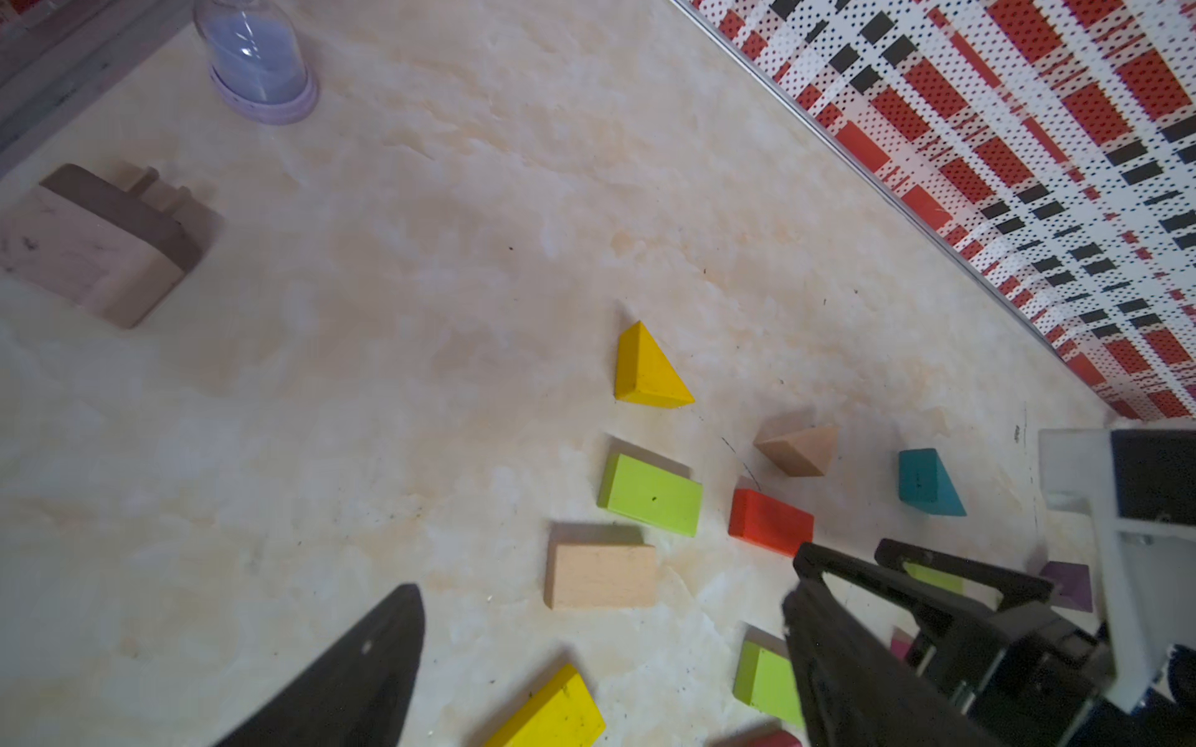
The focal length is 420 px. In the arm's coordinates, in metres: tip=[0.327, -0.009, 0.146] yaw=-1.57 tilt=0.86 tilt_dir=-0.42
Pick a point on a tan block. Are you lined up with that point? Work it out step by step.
Tan block: at (595, 574)
Where the gripper would land if lowered straight down: (489, 551)
Offset right in the image ≈ 0.053 m
Offset up in the image ≈ -0.011 m
Image right, in the arm's axes = (cos(yaw), sin(yaw)) = (cos(-1.57), sin(-1.57)) = (0.001, -1.000)
Image up, in the arm's axes = (-sin(yaw), cos(yaw)) = (1.000, 0.001)
Move = offset right × image right + offset up × image up = 0.053 × (0.001, -1.000) + (-0.011) × (1.000, 0.001) = (-0.011, -0.053) m
New position = tip + move = (0.327, -0.009) + (-0.011, -0.053) = (0.316, -0.062) m
Distance to move = √((-0.011)² + (-0.053)²) = 0.054 m
Lined up (within 0.02 m)? 0.054 ≥ 0.02, so no
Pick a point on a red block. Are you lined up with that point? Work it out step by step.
Red block: at (770, 525)
Where the gripper would land if lowered straight down: (489, 551)
Offset right in the image ≈ 0.174 m
Offset up in the image ≈ 0.010 m
Image right, in the arm's axes = (cos(yaw), sin(yaw)) = (cos(-1.57), sin(-1.57)) = (0.001, -1.000)
Image up, in the arm's axes = (-sin(yaw), cos(yaw)) = (1.000, 0.001)
Move = offset right × image right + offset up × image up = 0.174 × (0.001, -1.000) + 0.010 × (1.000, 0.001) = (0.010, -0.174) m
New position = tip + move = (0.327, -0.009) + (0.010, -0.174) = (0.337, -0.183) m
Distance to move = √(0.010² + (-0.174)²) = 0.174 m
Lined up (within 0.02 m)? 0.174 ≥ 0.02, so no
